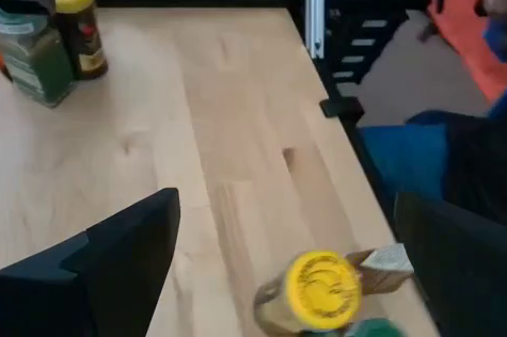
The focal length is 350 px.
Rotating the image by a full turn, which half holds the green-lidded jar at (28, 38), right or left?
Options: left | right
left
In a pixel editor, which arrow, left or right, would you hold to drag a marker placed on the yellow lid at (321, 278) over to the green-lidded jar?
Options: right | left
left
